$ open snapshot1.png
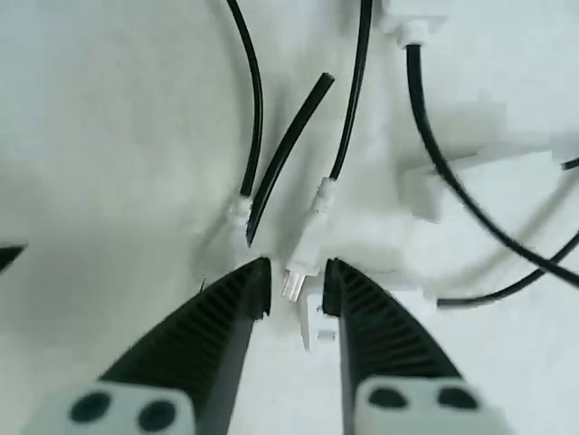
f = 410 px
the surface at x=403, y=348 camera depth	3.6 inches
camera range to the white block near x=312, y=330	6.7 inches
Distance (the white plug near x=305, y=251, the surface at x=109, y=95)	4.0 inches
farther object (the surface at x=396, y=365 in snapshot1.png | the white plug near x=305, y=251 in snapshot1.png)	the white plug near x=305, y=251 in snapshot1.png
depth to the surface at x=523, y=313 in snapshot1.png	7.2 inches
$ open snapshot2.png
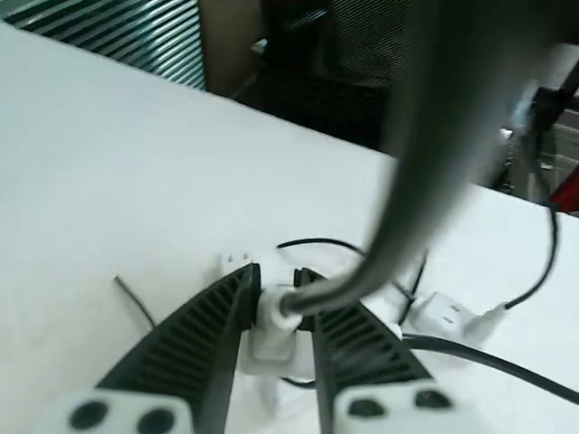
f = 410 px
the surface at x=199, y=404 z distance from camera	3.1 inches
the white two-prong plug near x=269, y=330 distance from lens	4.9 inches
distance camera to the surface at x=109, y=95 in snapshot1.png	6.4 inches
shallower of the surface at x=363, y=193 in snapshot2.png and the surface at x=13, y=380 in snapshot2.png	the surface at x=13, y=380 in snapshot2.png
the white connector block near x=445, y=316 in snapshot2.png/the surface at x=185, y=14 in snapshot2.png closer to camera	the white connector block near x=445, y=316 in snapshot2.png
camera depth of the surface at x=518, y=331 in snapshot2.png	12.2 inches
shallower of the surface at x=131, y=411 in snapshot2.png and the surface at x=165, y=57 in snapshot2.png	the surface at x=131, y=411 in snapshot2.png
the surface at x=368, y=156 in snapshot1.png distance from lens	6.7 inches
